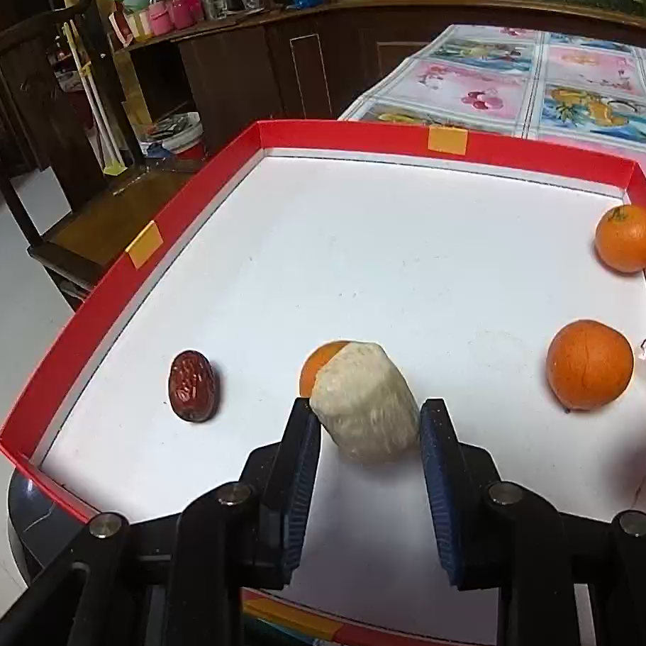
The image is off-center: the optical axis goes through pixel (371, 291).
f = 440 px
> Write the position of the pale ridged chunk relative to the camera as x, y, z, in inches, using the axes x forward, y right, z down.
4.3, 0.0, 1.1
